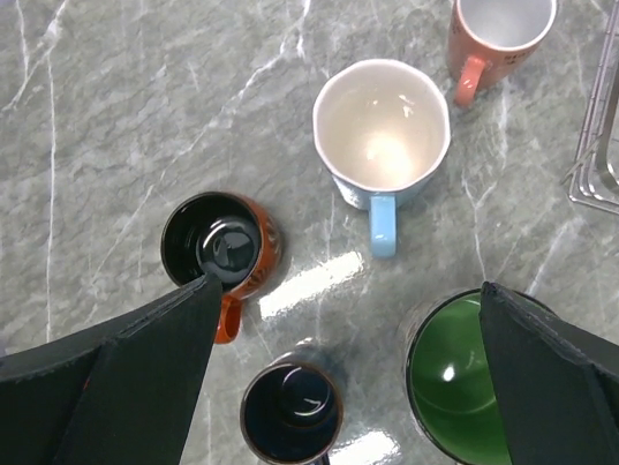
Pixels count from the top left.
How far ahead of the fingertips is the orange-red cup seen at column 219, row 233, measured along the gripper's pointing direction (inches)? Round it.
6 inches
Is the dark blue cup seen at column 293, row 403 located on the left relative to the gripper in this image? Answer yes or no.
yes
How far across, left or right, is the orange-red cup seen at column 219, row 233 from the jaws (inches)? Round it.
left 4 inches
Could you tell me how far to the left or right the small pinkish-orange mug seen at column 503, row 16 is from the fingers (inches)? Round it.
right 4 inches
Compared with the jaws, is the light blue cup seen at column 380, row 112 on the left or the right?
right
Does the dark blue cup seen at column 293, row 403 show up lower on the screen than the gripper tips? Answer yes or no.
yes
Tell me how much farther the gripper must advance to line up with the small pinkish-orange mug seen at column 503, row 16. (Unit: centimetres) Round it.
27 centimetres
